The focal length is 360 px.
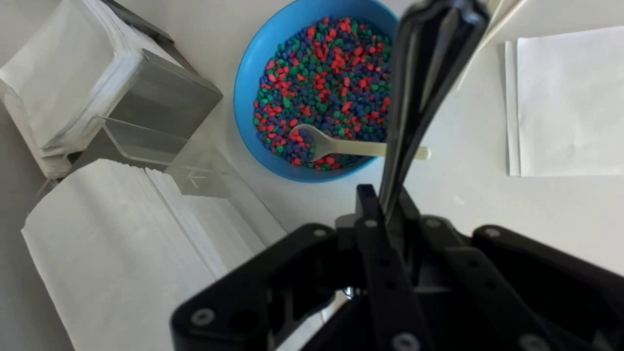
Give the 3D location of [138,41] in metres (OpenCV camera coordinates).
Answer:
(-0.185, -0.142, 0.376)

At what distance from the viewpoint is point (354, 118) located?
0.337 m

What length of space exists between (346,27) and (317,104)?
0.077 meters

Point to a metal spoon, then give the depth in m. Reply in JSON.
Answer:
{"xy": [414, 103], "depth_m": 0.116}

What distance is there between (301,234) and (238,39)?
38.1 cm

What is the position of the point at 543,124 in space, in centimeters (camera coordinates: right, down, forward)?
(19.7, -4.5, 30.8)

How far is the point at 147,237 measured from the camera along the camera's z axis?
233 millimetres

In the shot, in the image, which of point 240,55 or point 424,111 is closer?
point 424,111

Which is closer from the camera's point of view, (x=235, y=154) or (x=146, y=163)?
(x=146, y=163)

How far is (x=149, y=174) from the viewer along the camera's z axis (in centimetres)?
28.7

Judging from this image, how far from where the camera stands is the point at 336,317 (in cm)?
8.8

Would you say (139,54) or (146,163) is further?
(139,54)

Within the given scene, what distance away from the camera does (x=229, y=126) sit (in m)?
0.433

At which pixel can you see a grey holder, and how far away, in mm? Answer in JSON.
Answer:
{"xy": [165, 98], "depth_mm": 383}

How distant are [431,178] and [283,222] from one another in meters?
0.163

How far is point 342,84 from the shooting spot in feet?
1.157

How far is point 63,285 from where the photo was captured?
0.234 metres

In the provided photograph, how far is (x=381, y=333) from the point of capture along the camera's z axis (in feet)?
0.233

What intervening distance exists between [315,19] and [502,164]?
0.222 m

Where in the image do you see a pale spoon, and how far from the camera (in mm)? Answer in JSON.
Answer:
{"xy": [360, 147], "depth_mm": 297}
